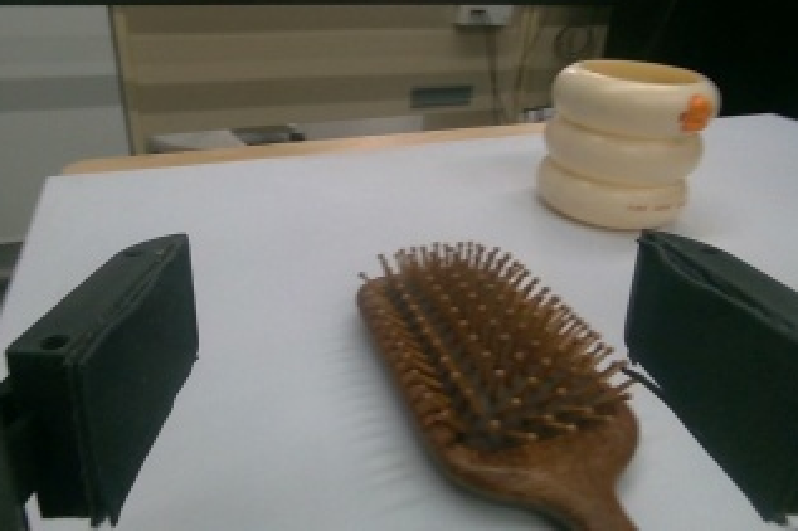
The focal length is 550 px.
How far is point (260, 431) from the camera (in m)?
0.209
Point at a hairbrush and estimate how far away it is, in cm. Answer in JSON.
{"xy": [497, 363], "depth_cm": 20.2}
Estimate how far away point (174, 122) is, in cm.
143.4
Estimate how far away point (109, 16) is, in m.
1.252
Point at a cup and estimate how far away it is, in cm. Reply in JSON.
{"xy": [625, 142], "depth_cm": 34.4}
